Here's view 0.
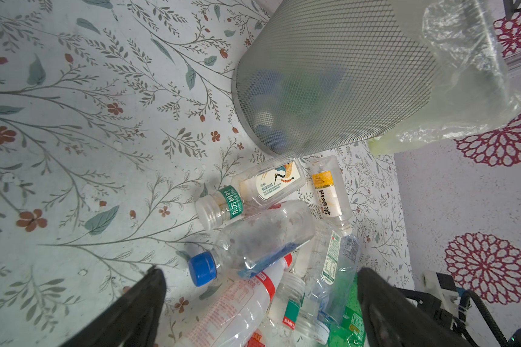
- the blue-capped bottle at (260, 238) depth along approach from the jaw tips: 12.4 cm
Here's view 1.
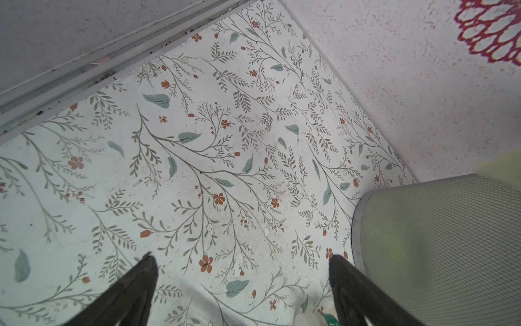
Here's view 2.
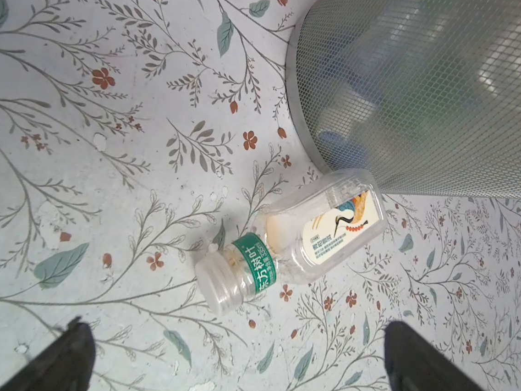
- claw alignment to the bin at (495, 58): right: 14.4 cm / up: 6.0 cm
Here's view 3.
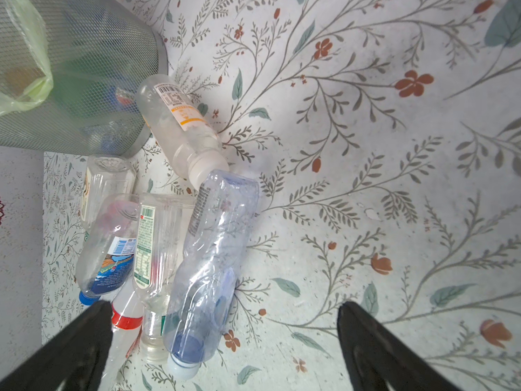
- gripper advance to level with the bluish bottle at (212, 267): 8.2 cm
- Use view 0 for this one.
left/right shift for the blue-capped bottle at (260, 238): left: 0.2 cm
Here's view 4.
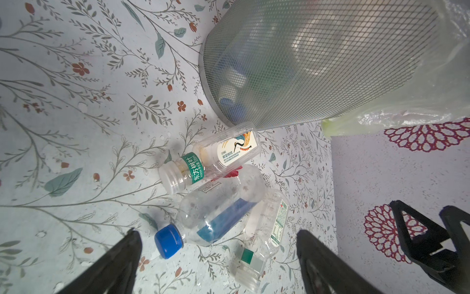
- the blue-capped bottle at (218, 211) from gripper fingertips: 11.8 cm
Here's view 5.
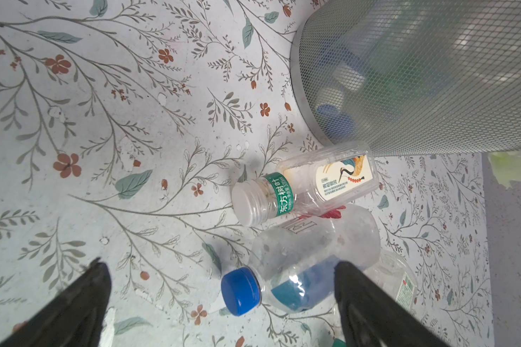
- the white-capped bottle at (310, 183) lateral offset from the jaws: right: 8.4 cm
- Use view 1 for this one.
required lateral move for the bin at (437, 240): right
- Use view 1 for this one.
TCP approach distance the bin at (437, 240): 10.3 cm
